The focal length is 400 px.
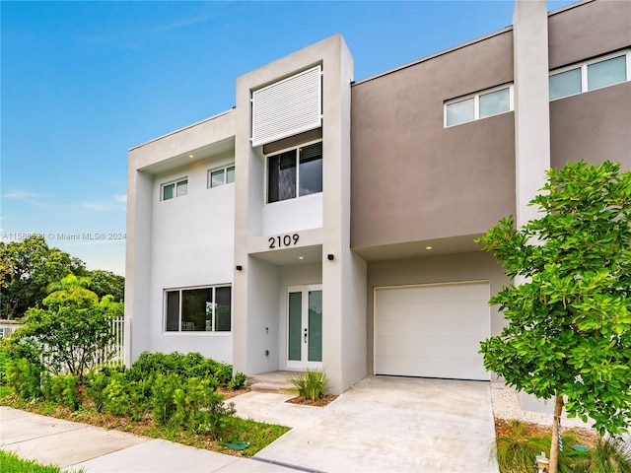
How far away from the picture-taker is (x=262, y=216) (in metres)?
10.7

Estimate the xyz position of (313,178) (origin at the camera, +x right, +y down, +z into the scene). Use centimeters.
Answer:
(-6, -145, 1005)

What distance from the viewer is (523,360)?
3.95m

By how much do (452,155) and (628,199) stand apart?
469cm

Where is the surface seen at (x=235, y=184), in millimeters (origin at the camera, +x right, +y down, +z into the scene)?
(-2172, -1399, 10828)

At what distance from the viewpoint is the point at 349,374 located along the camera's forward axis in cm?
879

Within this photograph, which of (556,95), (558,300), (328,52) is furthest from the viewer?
(328,52)

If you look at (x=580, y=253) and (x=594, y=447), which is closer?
(x=580, y=253)

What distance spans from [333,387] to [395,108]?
6.28 metres

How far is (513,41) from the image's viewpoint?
802 cm

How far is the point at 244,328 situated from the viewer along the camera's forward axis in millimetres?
9859

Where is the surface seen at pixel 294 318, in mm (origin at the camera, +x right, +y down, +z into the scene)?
(-583, 2264, 11016)

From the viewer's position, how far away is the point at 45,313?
8.69m

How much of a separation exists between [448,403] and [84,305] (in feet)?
26.6

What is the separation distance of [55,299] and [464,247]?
932 centimetres

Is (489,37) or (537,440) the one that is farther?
(489,37)

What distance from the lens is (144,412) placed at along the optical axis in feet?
21.9

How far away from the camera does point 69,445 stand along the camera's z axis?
558 cm

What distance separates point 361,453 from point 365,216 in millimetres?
5146

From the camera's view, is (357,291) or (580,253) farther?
(357,291)

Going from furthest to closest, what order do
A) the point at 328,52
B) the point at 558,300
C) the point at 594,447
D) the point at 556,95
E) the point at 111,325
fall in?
the point at 111,325
the point at 328,52
the point at 556,95
the point at 594,447
the point at 558,300

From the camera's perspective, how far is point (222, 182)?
12242 mm

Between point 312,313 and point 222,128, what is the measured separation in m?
5.80
